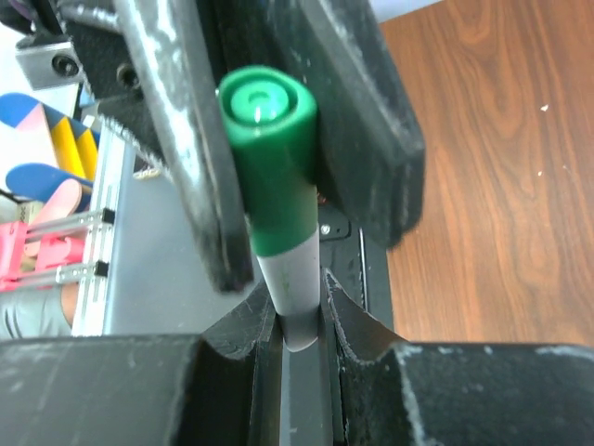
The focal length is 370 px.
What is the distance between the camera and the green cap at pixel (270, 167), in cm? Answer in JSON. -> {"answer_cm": 5.9}
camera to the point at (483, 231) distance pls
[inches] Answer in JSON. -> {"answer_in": 17.6}
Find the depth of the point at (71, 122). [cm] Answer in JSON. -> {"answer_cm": 205.4}
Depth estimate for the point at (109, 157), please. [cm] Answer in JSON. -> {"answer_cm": 80.2}
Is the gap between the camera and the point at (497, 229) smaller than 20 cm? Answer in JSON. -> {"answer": false}
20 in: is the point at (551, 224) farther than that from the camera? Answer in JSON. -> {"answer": false}
